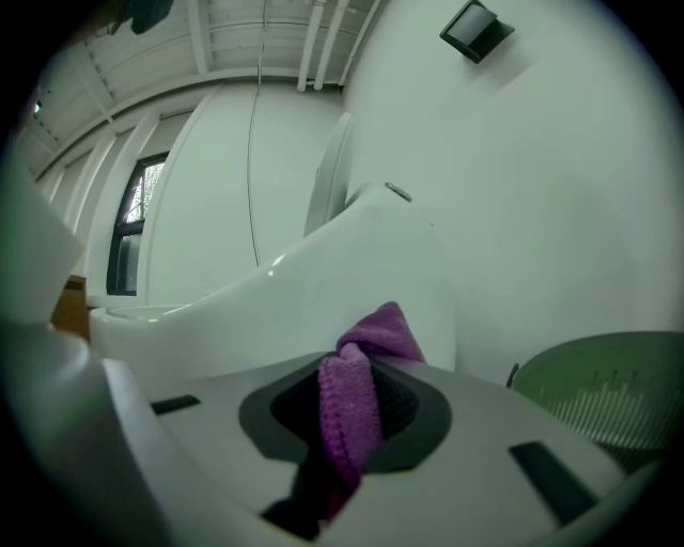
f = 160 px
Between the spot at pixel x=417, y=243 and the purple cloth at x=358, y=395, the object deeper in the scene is the spot at pixel x=417, y=243.
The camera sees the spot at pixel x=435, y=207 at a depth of 46 cm.
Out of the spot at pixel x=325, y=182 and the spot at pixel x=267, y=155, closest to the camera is the spot at pixel x=325, y=182.
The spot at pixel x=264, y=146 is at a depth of 98 cm.
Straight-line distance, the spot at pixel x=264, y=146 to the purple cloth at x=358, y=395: 151 cm.
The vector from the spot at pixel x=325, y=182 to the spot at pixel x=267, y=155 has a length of 126 cm.
